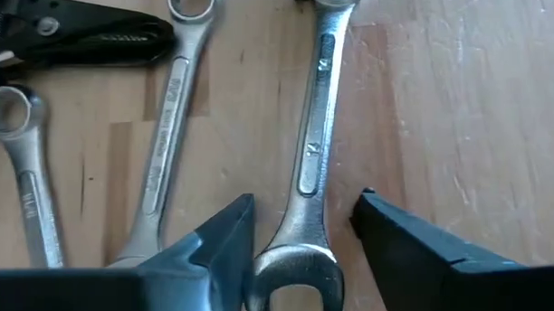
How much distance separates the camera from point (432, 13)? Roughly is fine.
11cm.
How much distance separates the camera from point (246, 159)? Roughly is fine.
11cm.
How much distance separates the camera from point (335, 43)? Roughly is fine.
11cm.
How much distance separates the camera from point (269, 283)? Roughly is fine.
8cm.
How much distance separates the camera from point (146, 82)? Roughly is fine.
12cm.
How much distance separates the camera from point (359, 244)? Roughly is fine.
10cm.
